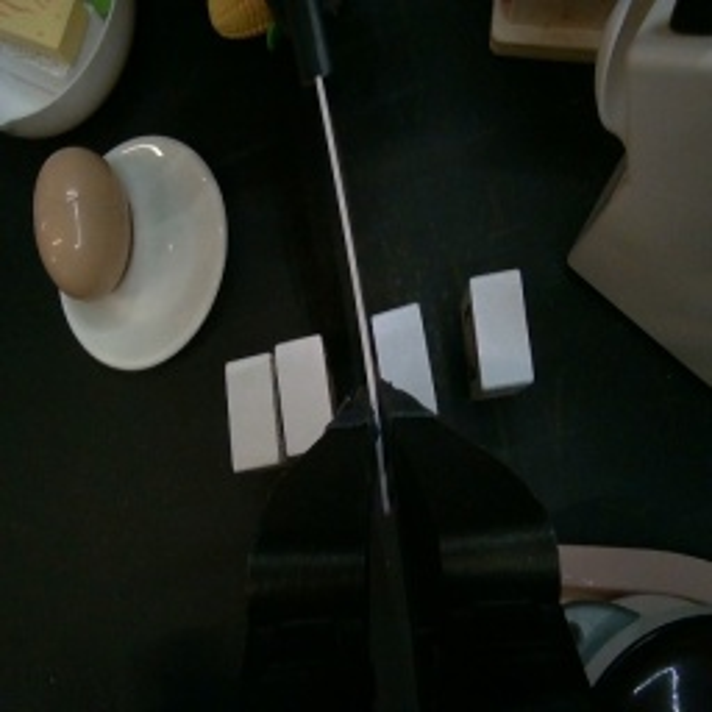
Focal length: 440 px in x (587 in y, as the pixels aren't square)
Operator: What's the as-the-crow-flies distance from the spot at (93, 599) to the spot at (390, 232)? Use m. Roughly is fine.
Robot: Close to 0.23 m.
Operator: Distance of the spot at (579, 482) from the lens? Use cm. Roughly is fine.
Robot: About 21 cm from the camera.
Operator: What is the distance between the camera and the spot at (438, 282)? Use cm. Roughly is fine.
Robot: The depth is 24 cm.
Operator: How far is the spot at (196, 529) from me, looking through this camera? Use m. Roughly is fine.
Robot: Around 0.24 m.
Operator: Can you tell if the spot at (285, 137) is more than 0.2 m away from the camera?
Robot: yep
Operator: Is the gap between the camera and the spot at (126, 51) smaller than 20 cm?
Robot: nope
